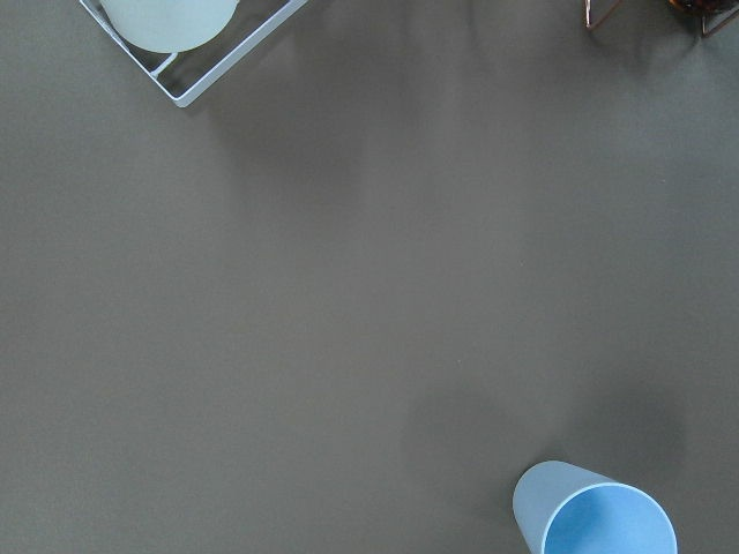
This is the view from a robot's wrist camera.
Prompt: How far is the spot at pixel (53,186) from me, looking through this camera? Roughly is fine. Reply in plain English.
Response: Close to 37 centimeters.

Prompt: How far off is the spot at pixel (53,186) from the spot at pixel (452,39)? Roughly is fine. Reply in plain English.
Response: About 30 centimeters apart.

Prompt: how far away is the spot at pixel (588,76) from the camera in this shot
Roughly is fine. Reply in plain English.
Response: 40 centimeters.

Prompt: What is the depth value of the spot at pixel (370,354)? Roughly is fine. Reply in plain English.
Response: Around 37 centimeters.

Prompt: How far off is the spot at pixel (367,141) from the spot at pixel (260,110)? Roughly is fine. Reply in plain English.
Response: Somewhere around 8 centimeters.

